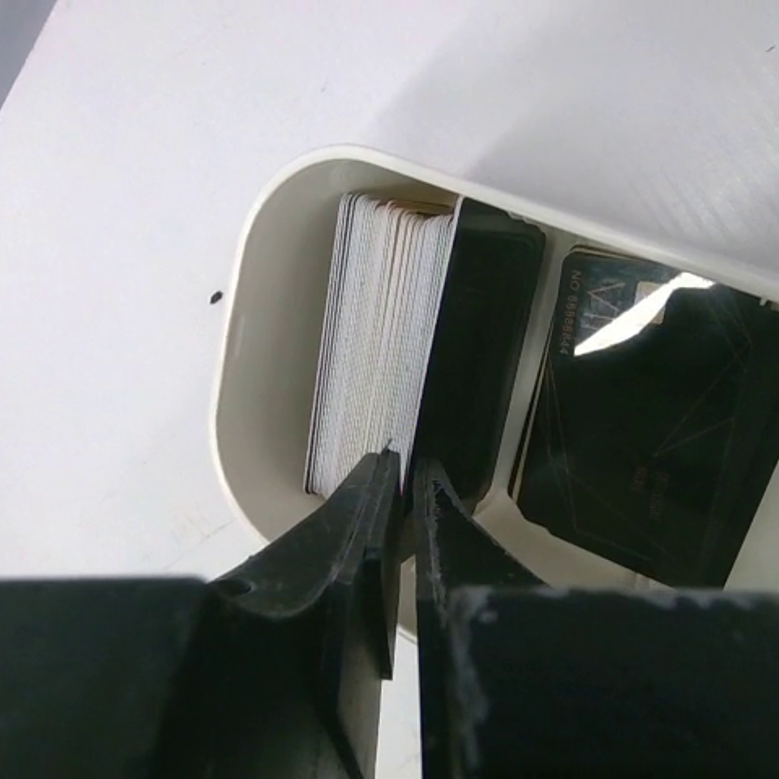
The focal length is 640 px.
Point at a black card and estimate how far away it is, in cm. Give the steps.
Position in the image: (674, 382)
Edge pixels: (596, 553), (704, 279)
Size in the image = √((704 − 596)² + (553 − 279)²) = 295 px
Physical size ≈ 7.6 cm
Distance from the camera = focal length × physical size ÷ size in the image = 640 × 7.6 ÷ 295 = 16.5 cm
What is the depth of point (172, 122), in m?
0.260
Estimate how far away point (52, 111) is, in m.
0.295
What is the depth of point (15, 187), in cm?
32.0
